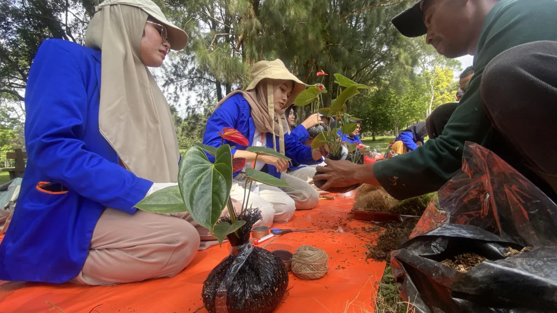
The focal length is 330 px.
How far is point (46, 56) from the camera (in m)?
1.020
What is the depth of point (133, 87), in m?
1.160
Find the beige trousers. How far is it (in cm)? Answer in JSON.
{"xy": [278, 198], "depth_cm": 160.0}
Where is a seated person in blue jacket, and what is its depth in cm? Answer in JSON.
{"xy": [267, 133], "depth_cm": 177.2}
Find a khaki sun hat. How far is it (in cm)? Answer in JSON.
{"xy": [275, 74], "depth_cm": 165.1}
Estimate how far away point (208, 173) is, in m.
0.675
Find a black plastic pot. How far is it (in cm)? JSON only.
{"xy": [334, 188], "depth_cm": 120.7}
